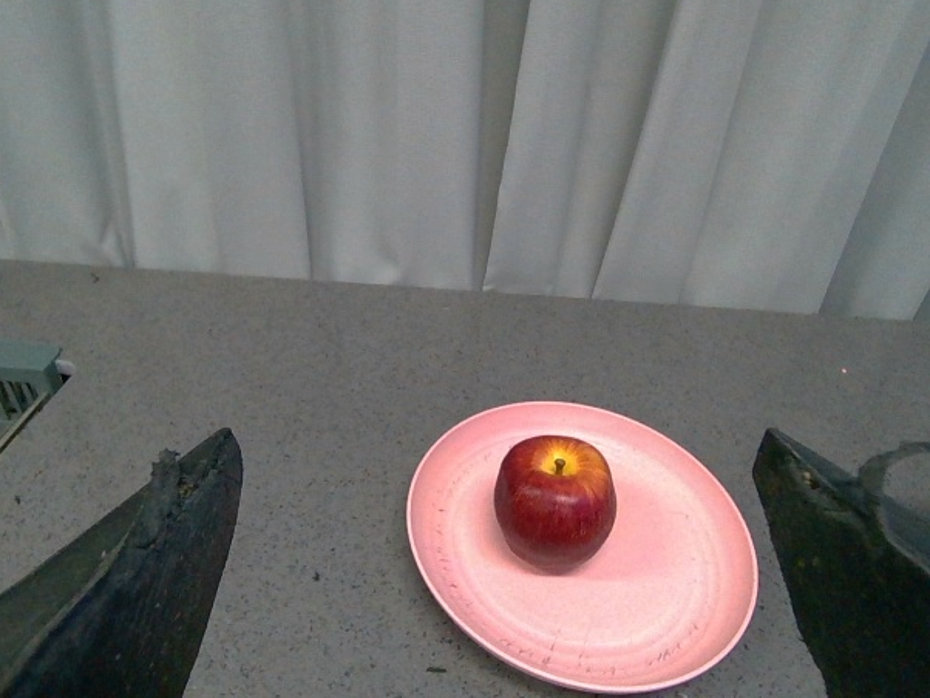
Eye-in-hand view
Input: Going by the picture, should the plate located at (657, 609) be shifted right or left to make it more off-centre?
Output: Right
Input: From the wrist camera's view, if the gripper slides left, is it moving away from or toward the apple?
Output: Away from
